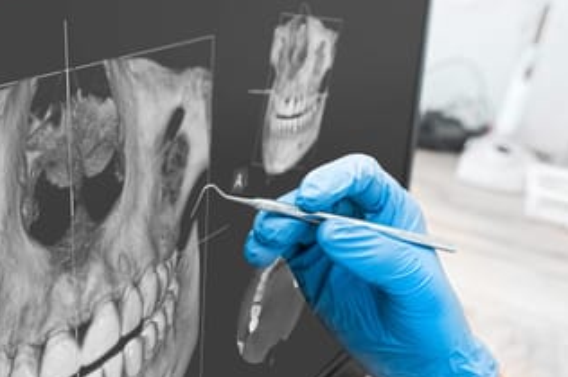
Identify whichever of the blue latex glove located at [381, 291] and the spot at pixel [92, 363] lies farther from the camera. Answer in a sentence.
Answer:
Comparing the spot at pixel [92, 363] and the blue latex glove located at [381, 291], the more distant object is the blue latex glove located at [381, 291].
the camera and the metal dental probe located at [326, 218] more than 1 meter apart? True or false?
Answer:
False.
